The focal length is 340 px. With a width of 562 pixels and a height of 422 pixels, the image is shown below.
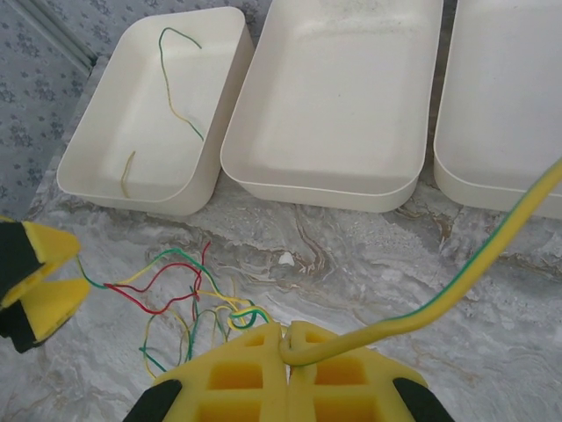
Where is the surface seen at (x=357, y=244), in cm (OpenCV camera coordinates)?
(9.6, 4.2, 43.5)

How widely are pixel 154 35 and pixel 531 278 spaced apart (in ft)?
2.361

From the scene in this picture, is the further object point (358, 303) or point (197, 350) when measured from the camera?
point (197, 350)

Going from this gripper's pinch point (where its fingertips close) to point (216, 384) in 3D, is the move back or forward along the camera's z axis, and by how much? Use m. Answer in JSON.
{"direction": "back", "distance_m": 0.026}

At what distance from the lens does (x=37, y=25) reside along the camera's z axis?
70.0 cm

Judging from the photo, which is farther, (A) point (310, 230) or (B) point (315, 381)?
(A) point (310, 230)

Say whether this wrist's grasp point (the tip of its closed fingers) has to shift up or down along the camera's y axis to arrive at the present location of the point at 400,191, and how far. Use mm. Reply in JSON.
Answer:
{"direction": "up", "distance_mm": 57}

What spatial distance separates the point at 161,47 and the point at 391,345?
0.667 meters

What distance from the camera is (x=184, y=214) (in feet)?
1.688

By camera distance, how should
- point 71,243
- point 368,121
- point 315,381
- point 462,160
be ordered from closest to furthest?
point 315,381 < point 71,243 < point 462,160 < point 368,121

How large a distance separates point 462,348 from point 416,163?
0.222 m

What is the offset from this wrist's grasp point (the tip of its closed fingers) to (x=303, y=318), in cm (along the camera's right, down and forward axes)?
(2.5, 9.6, 32.6)

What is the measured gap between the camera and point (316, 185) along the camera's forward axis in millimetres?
480

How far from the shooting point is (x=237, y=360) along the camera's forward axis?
7.2 cm

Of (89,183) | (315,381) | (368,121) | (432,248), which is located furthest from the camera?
(89,183)

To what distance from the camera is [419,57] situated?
0.508 meters

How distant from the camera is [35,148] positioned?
0.712 m

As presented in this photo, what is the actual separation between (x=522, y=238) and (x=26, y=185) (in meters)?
0.865

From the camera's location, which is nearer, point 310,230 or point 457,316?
point 457,316

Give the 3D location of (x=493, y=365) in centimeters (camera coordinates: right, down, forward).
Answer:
(21.6, 15.7, 34.7)

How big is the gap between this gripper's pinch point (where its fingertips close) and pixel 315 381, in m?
0.025

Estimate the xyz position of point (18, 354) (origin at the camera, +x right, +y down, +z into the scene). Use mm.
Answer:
(-404, 219, 520)

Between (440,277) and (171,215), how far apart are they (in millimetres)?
389

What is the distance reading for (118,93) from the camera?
0.625 m

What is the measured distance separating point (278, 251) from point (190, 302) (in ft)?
0.462

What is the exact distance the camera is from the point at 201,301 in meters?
0.466

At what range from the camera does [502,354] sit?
34.8 cm
